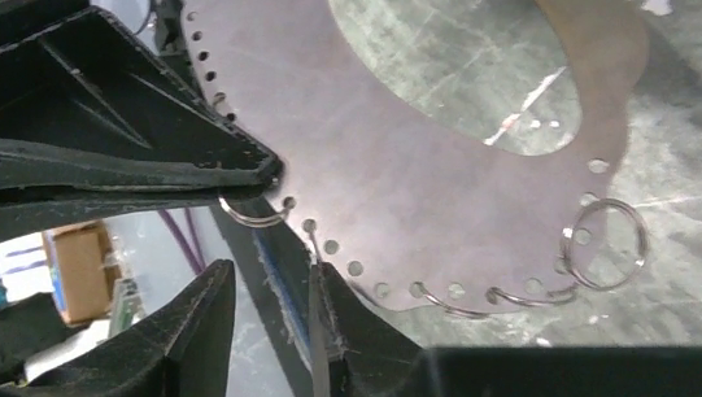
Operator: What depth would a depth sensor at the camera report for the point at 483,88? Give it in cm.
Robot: The depth at the point at 483,88 is 25.6 centimetres.
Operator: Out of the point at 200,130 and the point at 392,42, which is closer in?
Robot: Between the point at 200,130 and the point at 392,42, the lens is nearest to the point at 200,130.
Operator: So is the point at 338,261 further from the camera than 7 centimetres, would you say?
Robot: yes
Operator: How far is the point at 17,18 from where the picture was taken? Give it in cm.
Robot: By my estimate, the point at 17,18 is 15.6 centimetres from the camera.
